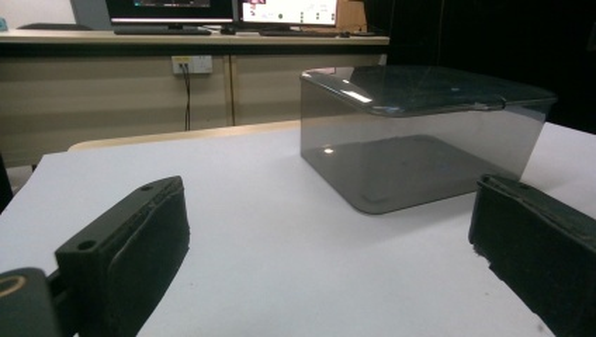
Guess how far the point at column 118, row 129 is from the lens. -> 136.1 centimeters or so.
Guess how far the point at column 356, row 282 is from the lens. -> 20.6 centimeters or so.
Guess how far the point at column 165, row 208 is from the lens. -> 7.7 centimeters or so.
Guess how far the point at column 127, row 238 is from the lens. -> 6.3 centimeters or so.
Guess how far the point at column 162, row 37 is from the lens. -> 124.2 centimeters or so.
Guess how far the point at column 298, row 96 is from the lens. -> 169.1 centimeters or so.
